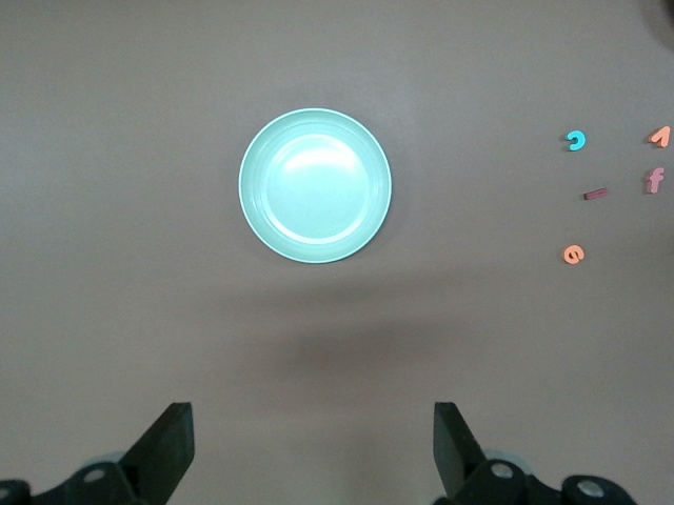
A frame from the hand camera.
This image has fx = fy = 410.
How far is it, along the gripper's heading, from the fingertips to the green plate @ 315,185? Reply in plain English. For the fingertips to be even with the green plate @ 315,185, the arm must advance 15.4in.
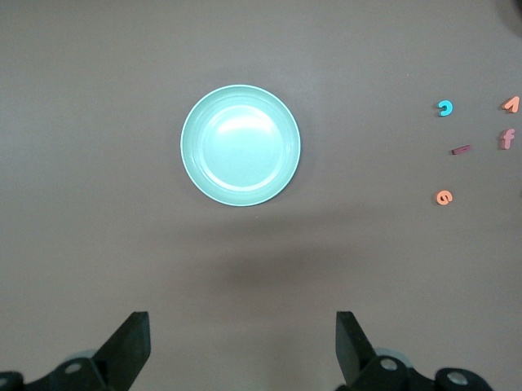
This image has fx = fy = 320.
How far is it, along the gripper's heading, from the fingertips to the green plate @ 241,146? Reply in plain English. For the fingertips to be even with the green plate @ 241,146, the arm must advance 15.0in.
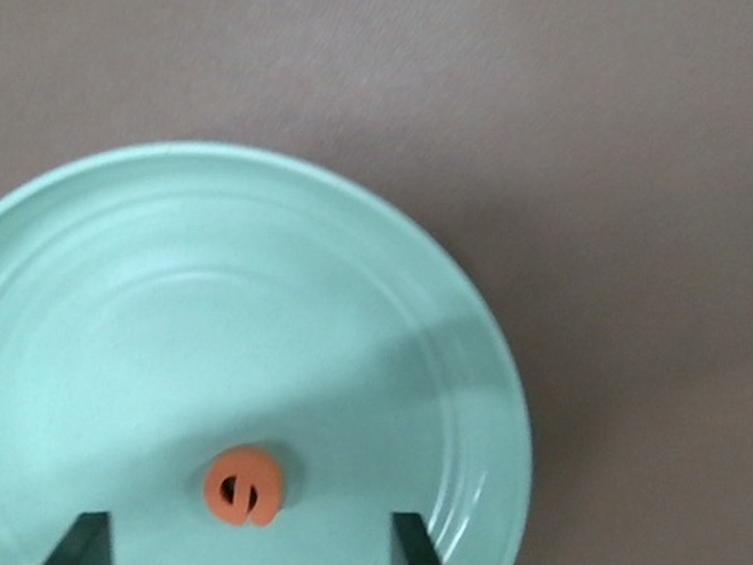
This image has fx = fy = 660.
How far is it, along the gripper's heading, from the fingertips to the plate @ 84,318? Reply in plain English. For the fingertips to be even with the plate @ 84,318, the arm must advance 1.9in.
